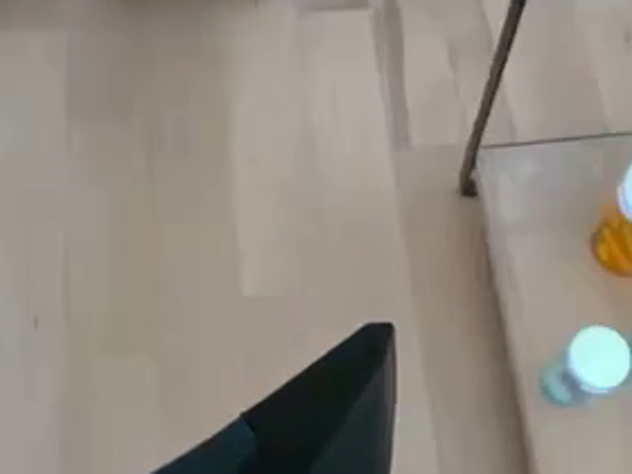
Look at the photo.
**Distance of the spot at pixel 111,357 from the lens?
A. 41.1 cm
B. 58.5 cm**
A. 41.1 cm

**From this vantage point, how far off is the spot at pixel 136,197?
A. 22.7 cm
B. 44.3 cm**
B. 44.3 cm

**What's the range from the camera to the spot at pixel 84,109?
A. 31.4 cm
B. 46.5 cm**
B. 46.5 cm

